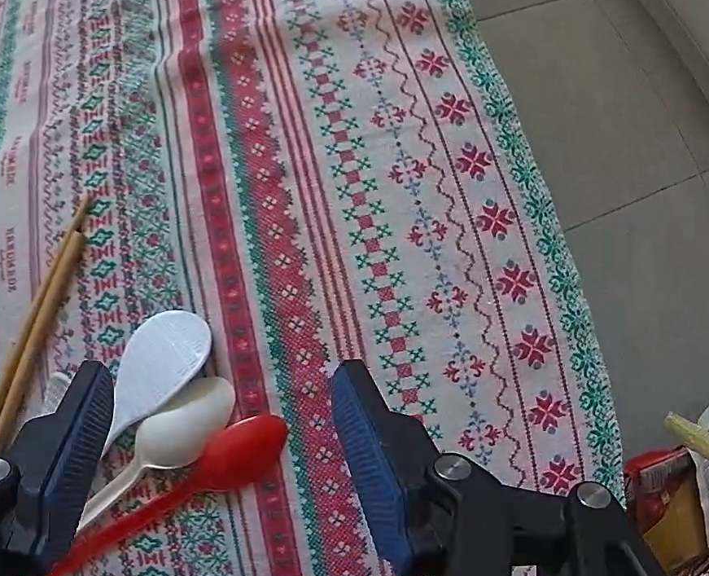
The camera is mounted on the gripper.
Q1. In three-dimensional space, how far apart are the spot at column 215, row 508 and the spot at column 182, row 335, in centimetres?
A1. ~8.5 cm.

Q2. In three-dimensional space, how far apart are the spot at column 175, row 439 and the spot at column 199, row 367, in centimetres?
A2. ~3.5 cm.

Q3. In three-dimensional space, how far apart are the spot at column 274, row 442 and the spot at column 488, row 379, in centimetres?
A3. ~9.6 cm.

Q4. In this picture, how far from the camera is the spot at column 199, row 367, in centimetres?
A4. ~21.0 cm.

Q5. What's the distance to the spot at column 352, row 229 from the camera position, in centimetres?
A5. ~22.8 cm.

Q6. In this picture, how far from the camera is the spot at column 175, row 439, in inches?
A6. ~8.0 in.

